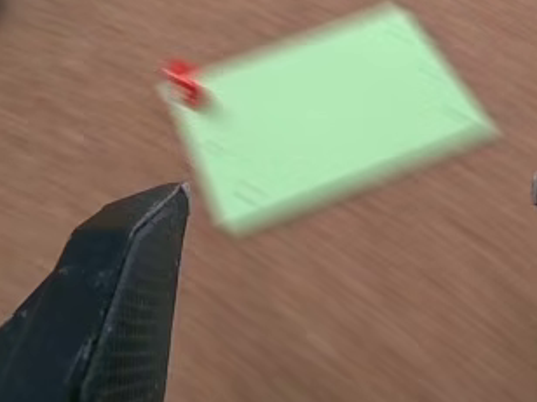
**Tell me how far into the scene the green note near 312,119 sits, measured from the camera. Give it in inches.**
7.3

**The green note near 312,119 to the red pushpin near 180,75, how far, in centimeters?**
3.8

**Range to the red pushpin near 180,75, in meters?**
0.188

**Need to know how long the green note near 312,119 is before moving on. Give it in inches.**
3.0

